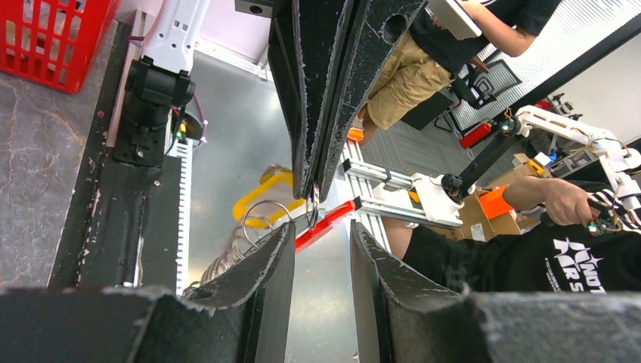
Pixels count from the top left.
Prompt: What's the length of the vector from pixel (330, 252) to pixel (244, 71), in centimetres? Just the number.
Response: 49.3

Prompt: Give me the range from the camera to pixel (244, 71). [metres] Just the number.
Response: 0.813

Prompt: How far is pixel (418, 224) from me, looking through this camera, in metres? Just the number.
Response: 0.982

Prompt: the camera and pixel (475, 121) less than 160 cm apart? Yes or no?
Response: no

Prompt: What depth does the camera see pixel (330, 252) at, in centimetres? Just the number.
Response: 66.2

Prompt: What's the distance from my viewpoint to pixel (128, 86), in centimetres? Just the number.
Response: 47.0

